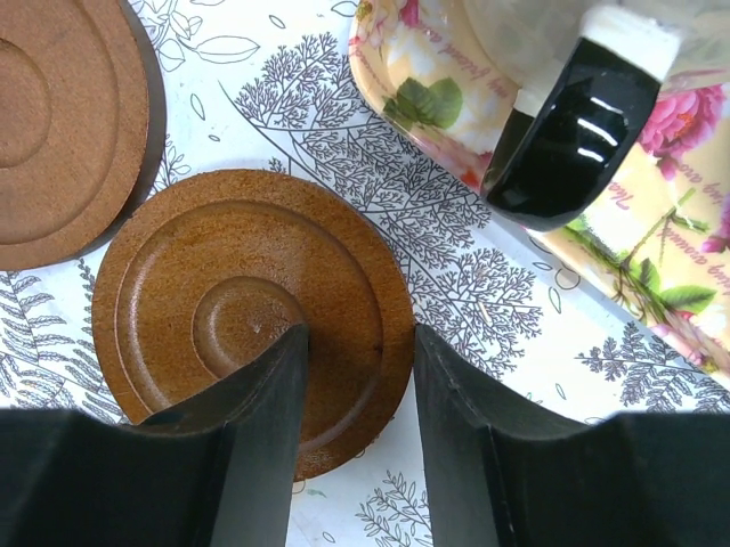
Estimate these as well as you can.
Input: the camera and pixel column 399, row 382 less than 70 millimeters apart?
A: Yes B: No
Output: B
Input: What depth would a depth sensor at the camera report for pixel column 106, row 218?
A: 278 millimeters B: 144 millimeters C: 75 millimeters D: 534 millimeters
Output: B
Input: 300 millimeters: is pixel column 66, row 336 farther than that from the camera?
A: No B: Yes
Output: A
Input: How far off is pixel column 264, row 253 from pixel column 119, row 380?
A: 13 millimeters B: 68 millimeters C: 39 millimeters D: 22 millimeters
Output: B
Input: the depth at pixel column 264, row 253?
A: 146 millimeters B: 94 millimeters C: 354 millimeters D: 227 millimeters
Output: A
Input: the camera and pixel column 119, row 380 less than 60 millimeters apart?
A: Yes B: No
Output: B
Input: Find the distance between pixel column 692, row 394 and the camera.
A: 154 millimeters B: 291 millimeters
Output: A
